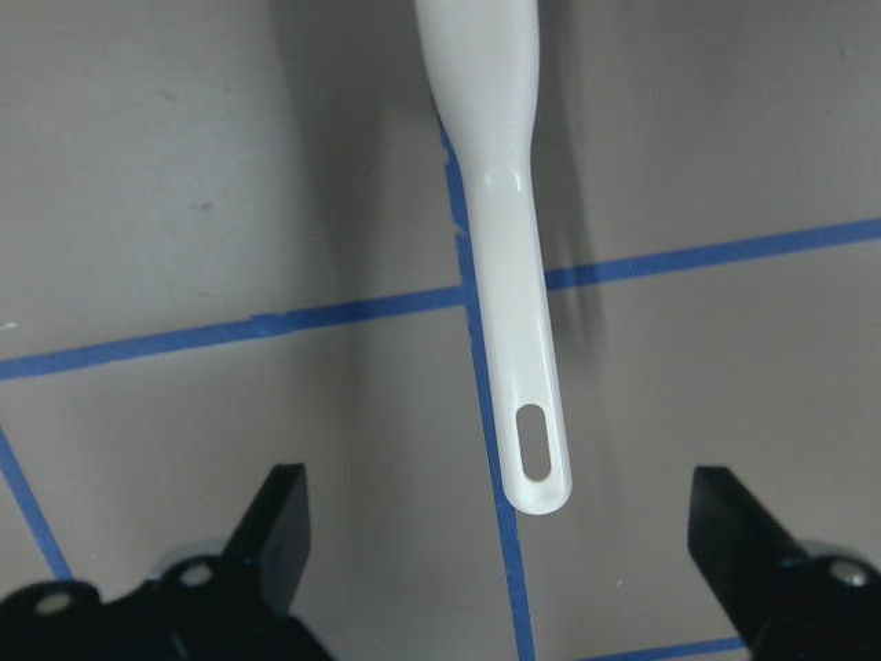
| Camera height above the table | 277 mm |
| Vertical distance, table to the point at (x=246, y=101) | 0 mm |
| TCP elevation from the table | 145 mm |
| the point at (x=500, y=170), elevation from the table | 60 mm |
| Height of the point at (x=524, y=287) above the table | 73 mm |
